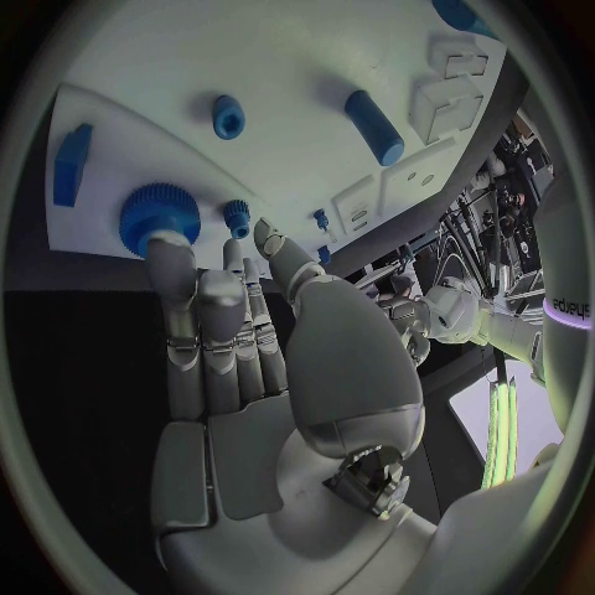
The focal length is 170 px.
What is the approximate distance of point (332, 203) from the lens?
0.182 meters

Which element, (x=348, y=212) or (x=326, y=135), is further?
(x=348, y=212)

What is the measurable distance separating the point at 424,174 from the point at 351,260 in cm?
30.6

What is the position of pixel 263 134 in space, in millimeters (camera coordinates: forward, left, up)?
(74, 16, 72)

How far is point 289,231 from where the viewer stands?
19.9 centimetres

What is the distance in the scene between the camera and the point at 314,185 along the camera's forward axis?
0.140 metres

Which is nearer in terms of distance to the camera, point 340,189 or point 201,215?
point 201,215

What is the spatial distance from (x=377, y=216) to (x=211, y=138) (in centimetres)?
26.0

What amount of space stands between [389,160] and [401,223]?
36.4cm

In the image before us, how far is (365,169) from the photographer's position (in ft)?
0.455

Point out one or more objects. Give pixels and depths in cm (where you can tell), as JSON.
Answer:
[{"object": "board", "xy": [286, 74]}, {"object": "blue toothed wheel", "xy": [159, 215], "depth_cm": 8.3}]

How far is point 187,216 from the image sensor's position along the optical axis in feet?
0.320

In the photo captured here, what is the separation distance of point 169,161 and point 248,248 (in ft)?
0.413

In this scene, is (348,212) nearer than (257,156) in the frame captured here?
No

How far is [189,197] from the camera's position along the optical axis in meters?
0.095

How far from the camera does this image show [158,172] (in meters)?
0.069

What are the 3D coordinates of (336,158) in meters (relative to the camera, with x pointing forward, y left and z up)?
(0.111, -0.034, 0.088)

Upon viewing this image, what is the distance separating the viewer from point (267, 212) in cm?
15.2
